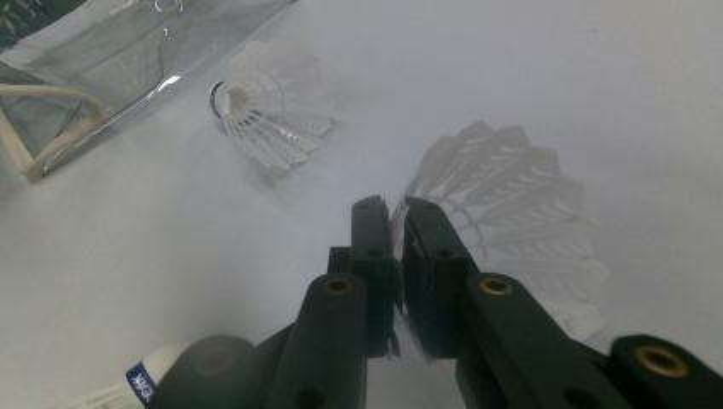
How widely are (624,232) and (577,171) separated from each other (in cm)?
3.3

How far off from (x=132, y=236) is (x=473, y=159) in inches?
7.32

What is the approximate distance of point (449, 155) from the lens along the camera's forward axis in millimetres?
178

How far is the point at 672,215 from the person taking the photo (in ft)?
0.468

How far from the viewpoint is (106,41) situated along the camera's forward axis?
0.358 metres

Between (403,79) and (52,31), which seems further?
(52,31)

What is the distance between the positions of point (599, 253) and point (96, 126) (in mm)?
310

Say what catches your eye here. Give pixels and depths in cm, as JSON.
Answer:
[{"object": "held shuttlecock", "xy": [503, 200], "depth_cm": 15.9}]

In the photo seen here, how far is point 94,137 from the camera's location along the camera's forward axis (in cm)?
26.3

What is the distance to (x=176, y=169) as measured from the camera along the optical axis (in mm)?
227

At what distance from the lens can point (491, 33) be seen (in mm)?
229

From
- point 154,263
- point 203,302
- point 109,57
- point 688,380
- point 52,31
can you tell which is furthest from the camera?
point 52,31

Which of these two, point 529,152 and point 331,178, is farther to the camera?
point 331,178

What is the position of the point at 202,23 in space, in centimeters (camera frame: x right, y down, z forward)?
(-14.2, -16.2, 32.8)

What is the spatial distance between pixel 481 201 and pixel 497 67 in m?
0.095

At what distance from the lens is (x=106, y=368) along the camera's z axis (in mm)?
162

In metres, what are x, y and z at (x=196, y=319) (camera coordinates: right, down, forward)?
(-0.073, 0.052, 0.165)

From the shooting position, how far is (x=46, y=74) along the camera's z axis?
0.349m
